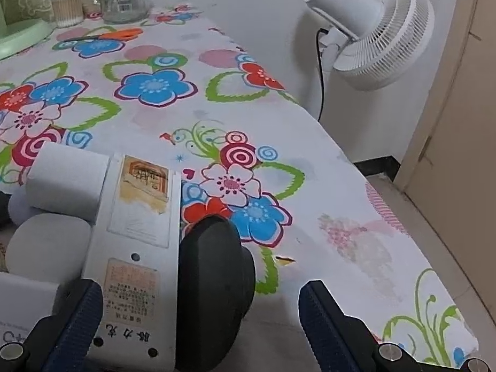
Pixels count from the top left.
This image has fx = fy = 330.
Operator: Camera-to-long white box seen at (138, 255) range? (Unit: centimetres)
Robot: 15.0 centimeters
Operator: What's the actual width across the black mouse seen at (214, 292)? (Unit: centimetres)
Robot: 3.4 centimeters
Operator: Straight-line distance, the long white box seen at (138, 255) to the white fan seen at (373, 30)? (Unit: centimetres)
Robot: 65.3 centimeters
